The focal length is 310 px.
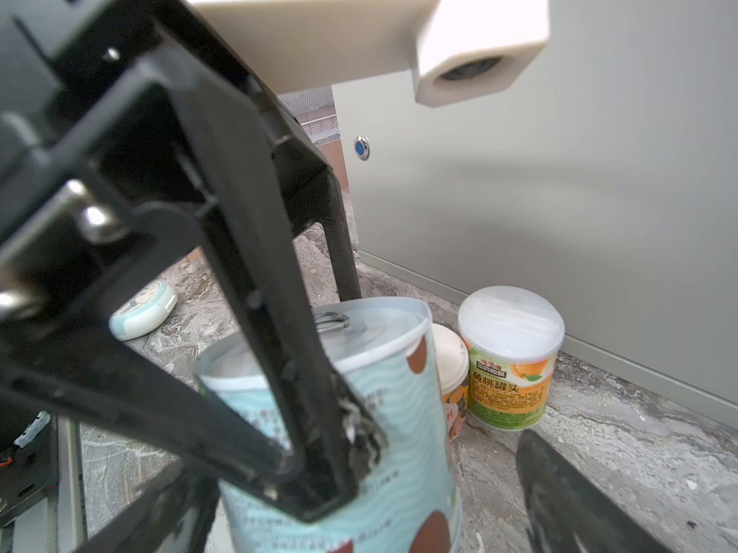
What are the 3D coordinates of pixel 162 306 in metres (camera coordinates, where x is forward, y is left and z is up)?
(0.453, 0.301, -0.041)

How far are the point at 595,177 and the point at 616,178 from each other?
0.013 m

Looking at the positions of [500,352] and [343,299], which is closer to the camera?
[343,299]

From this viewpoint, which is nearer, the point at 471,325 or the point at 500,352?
the point at 500,352

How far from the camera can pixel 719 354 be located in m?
0.220

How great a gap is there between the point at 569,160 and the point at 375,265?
0.300m

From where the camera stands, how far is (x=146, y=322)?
43.4cm

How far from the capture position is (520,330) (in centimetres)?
22.5

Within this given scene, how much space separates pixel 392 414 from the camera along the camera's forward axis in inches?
2.88

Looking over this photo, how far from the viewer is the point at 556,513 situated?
78mm

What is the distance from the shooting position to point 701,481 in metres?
0.212

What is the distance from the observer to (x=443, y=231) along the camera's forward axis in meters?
0.356

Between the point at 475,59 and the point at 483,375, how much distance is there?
211 mm

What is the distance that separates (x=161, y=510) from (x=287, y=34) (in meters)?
0.108

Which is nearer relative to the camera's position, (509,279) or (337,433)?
(337,433)

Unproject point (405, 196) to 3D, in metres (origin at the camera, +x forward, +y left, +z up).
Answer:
(0.377, -0.044, 0.092)

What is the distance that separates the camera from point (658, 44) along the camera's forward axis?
0.175m

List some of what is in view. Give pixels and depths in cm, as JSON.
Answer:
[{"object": "orange-green can", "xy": [509, 373], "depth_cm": 22.2}, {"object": "teal wave-patterned can", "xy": [414, 443], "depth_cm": 7.8}]
